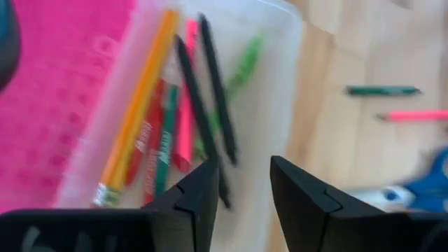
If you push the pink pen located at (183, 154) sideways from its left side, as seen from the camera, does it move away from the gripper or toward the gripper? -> toward the gripper
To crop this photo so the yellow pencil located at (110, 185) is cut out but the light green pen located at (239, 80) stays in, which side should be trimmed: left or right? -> left
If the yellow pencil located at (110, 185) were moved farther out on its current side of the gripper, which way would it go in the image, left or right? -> left
